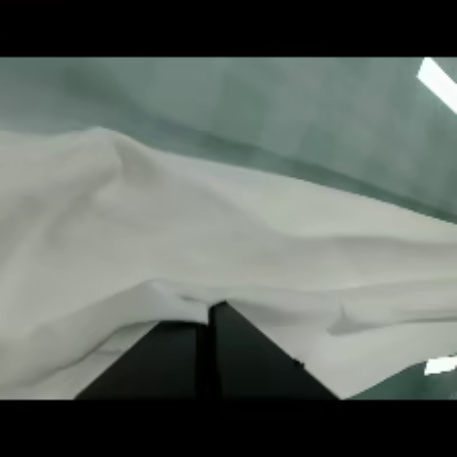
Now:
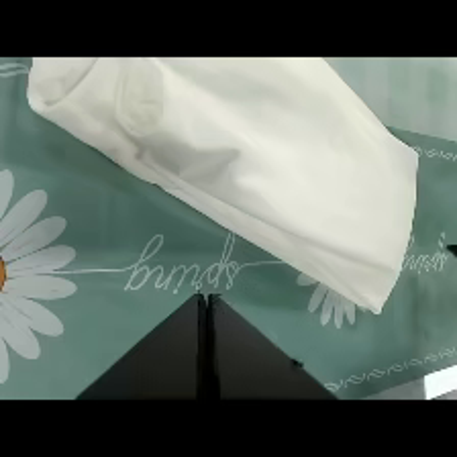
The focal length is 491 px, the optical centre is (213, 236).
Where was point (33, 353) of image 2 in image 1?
out of view
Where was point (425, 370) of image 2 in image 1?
out of view
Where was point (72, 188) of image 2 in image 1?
out of view
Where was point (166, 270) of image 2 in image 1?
out of view
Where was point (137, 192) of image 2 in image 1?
out of view
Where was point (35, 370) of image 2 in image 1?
out of view
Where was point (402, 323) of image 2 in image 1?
out of view
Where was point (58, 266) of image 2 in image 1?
out of view
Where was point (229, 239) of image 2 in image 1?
out of view
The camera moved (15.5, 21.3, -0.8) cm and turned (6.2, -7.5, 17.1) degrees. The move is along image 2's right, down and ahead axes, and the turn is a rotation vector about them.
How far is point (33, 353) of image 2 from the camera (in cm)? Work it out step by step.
Same point in image 1: out of view, so can't triangulate
Estimated depth: about 28.7 cm
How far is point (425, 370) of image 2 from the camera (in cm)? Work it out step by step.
Same point in image 1: out of view, so can't triangulate
Estimated depth: about 54.3 cm
